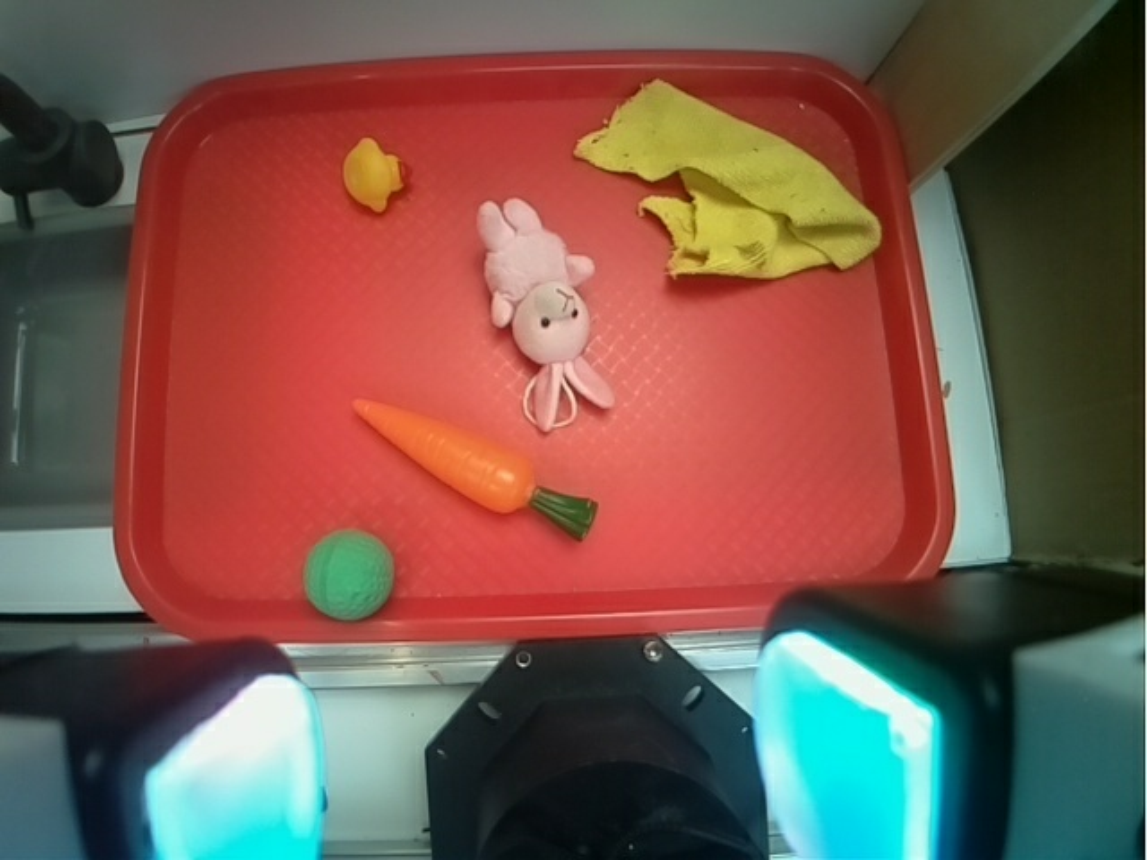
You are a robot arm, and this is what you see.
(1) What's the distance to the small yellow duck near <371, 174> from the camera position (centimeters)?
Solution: 28.7 centimeters
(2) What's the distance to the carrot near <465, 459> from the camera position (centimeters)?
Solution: 26.7 centimeters
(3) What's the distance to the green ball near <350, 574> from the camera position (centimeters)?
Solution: 25.7 centimeters
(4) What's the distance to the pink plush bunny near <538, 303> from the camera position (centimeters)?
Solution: 26.5 centimeters
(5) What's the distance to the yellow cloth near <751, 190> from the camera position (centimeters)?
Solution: 29.0 centimeters
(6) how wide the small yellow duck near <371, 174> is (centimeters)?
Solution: 3.0 centimeters
